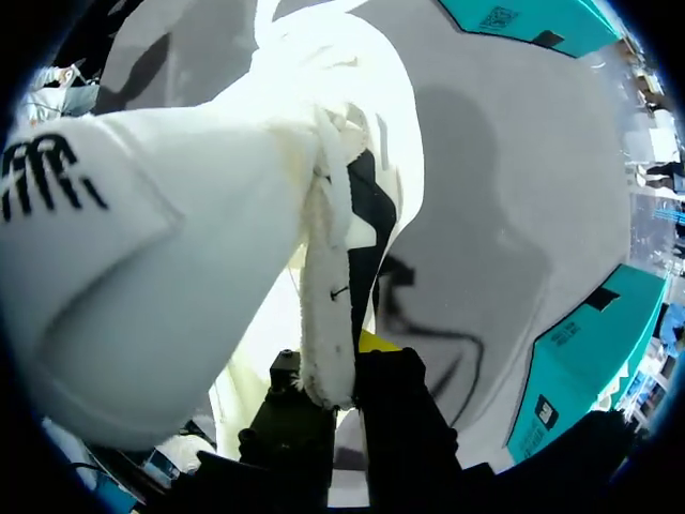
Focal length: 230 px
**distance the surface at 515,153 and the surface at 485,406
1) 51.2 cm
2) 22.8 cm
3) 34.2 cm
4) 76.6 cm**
3

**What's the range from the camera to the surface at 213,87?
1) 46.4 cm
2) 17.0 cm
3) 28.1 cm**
2

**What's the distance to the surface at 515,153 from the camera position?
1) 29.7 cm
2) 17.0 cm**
2

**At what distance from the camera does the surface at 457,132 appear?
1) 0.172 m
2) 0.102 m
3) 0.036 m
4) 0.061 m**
1

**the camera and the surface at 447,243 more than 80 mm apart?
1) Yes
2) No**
1

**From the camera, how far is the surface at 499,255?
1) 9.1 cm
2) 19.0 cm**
2

